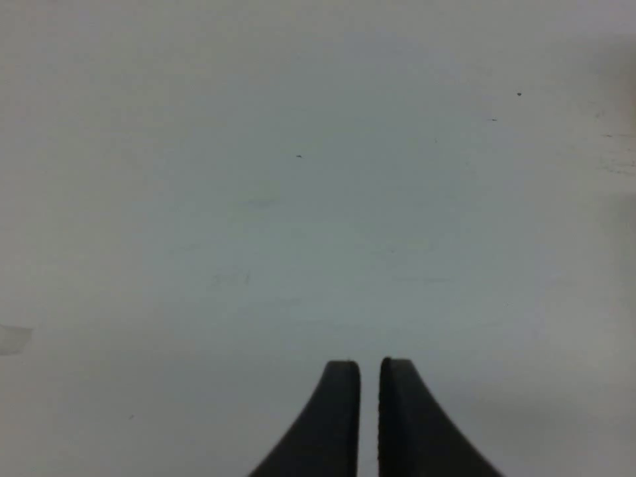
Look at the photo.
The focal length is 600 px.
Distance (the surface at column 203, row 302, the surface at column 351, row 315) (inches) = 3
the surface at column 530, row 161 camera distance (inches) = 15
the surface at column 474, row 144 depth from viewpoint (inches) = 16
the surface at column 332, row 97 vs the surface at column 27, row 334 depth delta (inches) = 7
the surface at column 49, row 126 to the surface at column 474, row 144 straight line (inches) = 11
the surface at column 351, row 315 camera depth (inches) = 11
estimated depth of the surface at column 203, row 302 (inches) = 11
Euclidean the surface at column 27, row 334–the surface at column 530, row 161 (inches) = 12
